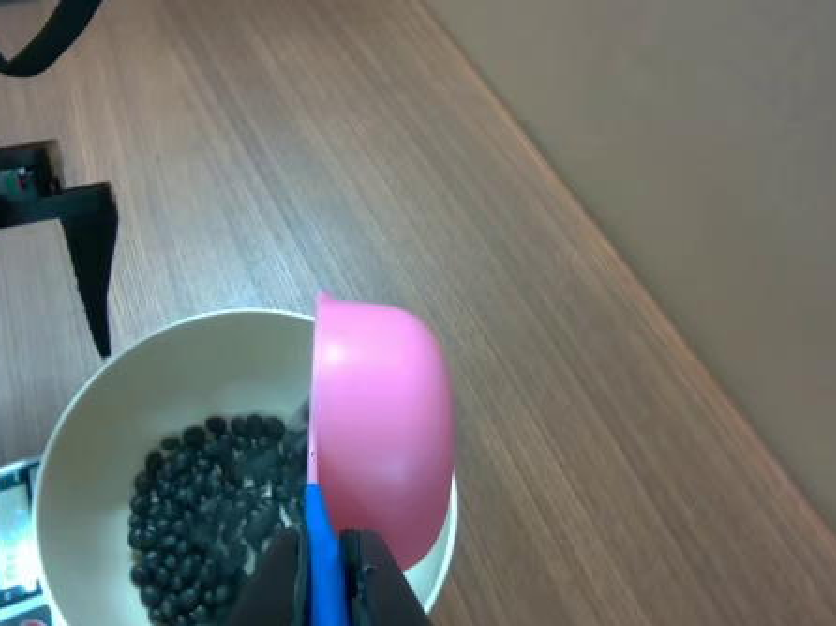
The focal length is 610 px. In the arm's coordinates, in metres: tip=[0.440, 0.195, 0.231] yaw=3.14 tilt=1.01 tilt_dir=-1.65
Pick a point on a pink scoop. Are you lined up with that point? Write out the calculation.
Pink scoop: pixel (381, 428)
Going straight down, the gripper lands at: (330, 559)
Offset right in the picture ≈ 0.013 m
Offset up in the picture ≈ 0.031 m
Picture right, in the arm's axes = (cos(yaw), sin(yaw)) = (cos(3.14), sin(3.14)) = (-1.000, 0.002)
Picture up, in the arm's axes = (-sin(yaw), cos(yaw)) = (-0.002, -1.000)
Move = offset right × picture right + offset up × picture up = 0.013 × (-1.000, 0.002) + 0.031 × (-0.002, -1.000) = (-0.013, -0.031) m
Target = tip + move = (0.440, 0.195) + (-0.013, -0.031) = (0.427, 0.164) m
Distance to move = √((-0.013)² + (-0.031)²) = 0.034 m
Lined up (within 0.02 m)? 0.034 ≥ 0.02, so no
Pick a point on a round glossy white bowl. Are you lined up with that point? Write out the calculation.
Round glossy white bowl: pixel (222, 364)
Going straight down, the gripper lands at: (330, 559)
Offset right in the picture ≈ -0.035 m
Offset up in the picture ≈ 0.132 m
Picture right, in the arm's axes = (cos(yaw), sin(yaw)) = (cos(3.14), sin(3.14)) = (-1.000, 0.002)
Picture up, in the arm's axes = (-sin(yaw), cos(yaw)) = (-0.002, -1.000)
Move = offset right × picture right + offset up × picture up = -0.035 × (-1.000, 0.002) + 0.132 × (-0.002, -1.000) = (0.035, -0.132) m
Target = tip + move = (0.440, 0.195) + (0.035, -0.132) = (0.475, 0.063) m
Distance to move = √(0.035² + (-0.132)²) = 0.137 m
Lined up (within 0.02 m)? 0.137 ≥ 0.02, so no
